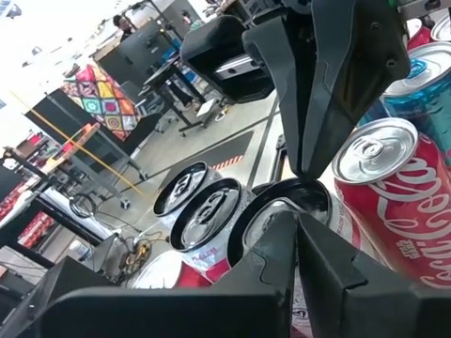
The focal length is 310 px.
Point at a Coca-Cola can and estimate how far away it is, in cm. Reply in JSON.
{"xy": [205, 222], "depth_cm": 17.1}
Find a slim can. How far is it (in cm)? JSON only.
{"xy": [297, 196], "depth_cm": 14.2}
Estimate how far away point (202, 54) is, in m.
0.19
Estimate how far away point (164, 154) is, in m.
4.39
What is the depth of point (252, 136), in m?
3.08
